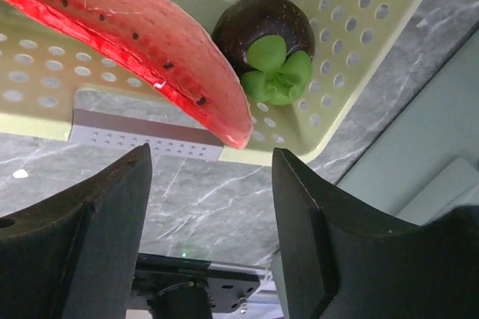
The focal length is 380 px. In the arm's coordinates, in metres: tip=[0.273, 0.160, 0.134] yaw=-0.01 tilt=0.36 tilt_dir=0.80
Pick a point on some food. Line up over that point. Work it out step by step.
Food: at (86, 0)
Going straight down, the gripper lands at: (191, 92)
Error right in the picture: about -0.043 m
Error up in the picture: about 0.038 m
Picture right, in the arm's axes = (cos(yaw), sin(yaw)) = (cos(-0.01), sin(-0.01)) = (1.000, -0.010)
Picture up, in the arm's axes = (-sin(yaw), cos(yaw)) = (0.010, 1.000)
Move = error right * picture right + error up * picture up = -0.043 * (1.000, -0.010) + 0.038 * (0.010, 1.000) = (-0.043, 0.038) m
Target = tip + move = (0.273, 0.160) + (-0.043, 0.038) = (0.230, 0.198) m
Length of the move = sqrt((-0.043)^2 + 0.038^2) = 0.057 m
Lined up to begin with (within 0.02 m)? 0.057 >= 0.02, so no
